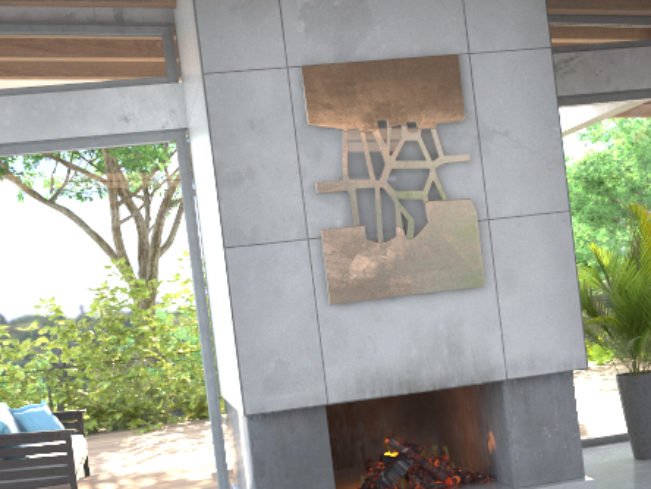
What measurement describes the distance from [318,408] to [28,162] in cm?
312

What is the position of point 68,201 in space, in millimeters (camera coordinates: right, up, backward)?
(-1787, 289, -9349)

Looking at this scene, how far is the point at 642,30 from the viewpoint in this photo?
10.0 metres

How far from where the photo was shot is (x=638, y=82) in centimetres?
994

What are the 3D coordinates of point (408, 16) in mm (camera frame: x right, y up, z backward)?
(482, 1303, -7553)

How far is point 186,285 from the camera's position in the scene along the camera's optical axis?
372 inches

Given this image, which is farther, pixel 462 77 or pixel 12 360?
pixel 12 360

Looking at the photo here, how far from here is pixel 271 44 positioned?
24.4 feet

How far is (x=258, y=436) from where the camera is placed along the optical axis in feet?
24.4

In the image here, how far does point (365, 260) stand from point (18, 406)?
10.3ft

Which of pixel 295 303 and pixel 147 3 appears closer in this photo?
pixel 295 303

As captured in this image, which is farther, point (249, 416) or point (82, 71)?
point (82, 71)

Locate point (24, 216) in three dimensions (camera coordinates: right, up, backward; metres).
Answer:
(-2.08, 0.18, -9.31)

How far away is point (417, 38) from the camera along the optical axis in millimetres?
7554

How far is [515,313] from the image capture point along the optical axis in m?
7.55

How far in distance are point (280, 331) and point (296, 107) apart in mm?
1259

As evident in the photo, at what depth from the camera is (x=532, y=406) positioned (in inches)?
302

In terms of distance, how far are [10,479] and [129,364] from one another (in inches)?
44.2

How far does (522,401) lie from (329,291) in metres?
1.37

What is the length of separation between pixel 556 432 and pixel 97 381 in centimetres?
340

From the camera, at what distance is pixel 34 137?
9283mm

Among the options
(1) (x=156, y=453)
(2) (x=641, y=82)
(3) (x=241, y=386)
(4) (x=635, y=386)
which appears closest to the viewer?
(3) (x=241, y=386)

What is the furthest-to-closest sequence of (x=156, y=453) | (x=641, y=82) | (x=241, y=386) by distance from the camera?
(x=641, y=82)
(x=156, y=453)
(x=241, y=386)
